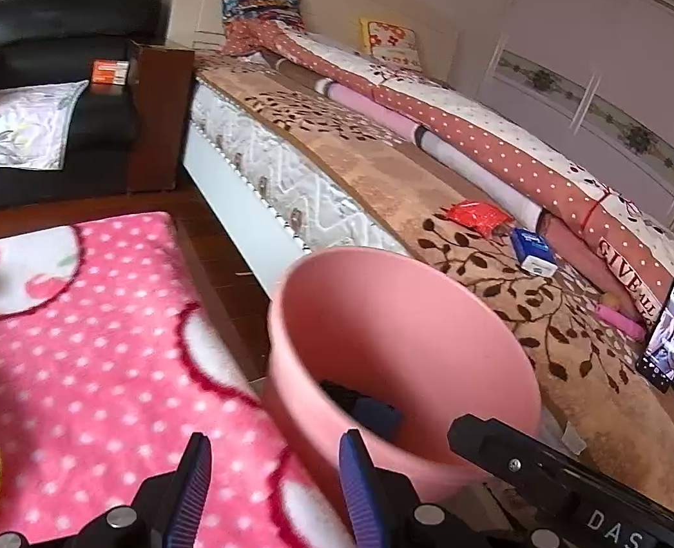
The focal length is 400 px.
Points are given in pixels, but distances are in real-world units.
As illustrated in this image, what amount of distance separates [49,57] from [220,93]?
0.826 meters

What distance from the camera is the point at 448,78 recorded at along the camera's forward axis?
97.42 inches

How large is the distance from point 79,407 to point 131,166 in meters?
1.232

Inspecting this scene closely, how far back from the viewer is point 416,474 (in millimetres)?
188

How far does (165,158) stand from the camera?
1.254m

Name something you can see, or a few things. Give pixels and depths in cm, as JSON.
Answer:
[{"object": "bed", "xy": [410, 176], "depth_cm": 65.5}, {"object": "pink dotted blanket", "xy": [75, 396], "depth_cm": 18.4}]

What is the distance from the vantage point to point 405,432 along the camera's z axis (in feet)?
1.367

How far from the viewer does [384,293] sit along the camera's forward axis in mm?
378

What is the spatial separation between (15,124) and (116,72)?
0.499 metres

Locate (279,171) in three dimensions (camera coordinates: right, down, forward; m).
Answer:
(-0.114, -0.218, 0.811)

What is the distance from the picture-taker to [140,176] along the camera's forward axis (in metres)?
1.236

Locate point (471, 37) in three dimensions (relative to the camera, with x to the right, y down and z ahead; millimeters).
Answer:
(1005, -1708, 2360)

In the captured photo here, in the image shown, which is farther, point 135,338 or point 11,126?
point 11,126

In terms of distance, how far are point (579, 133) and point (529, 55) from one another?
0.704m

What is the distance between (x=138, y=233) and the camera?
0.309 m

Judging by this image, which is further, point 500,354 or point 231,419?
point 500,354

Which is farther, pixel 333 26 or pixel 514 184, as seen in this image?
pixel 333 26

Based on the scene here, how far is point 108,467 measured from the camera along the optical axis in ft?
0.526
